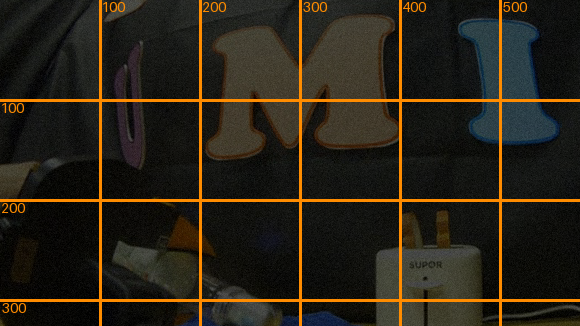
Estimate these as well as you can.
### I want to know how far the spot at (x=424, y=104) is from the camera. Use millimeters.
618

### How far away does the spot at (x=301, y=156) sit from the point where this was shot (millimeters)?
676

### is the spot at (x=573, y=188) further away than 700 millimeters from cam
No.

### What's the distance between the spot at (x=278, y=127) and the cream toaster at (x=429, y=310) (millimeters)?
476

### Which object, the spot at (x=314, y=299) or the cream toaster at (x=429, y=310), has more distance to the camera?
spot at (x=314, y=299)

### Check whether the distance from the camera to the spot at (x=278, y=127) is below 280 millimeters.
No.

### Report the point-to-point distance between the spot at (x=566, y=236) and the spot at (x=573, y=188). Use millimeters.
101

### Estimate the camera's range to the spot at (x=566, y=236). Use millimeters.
468

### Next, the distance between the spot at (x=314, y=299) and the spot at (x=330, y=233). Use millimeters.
158

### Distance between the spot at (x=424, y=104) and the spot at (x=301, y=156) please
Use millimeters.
251

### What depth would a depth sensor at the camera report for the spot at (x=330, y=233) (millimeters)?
644

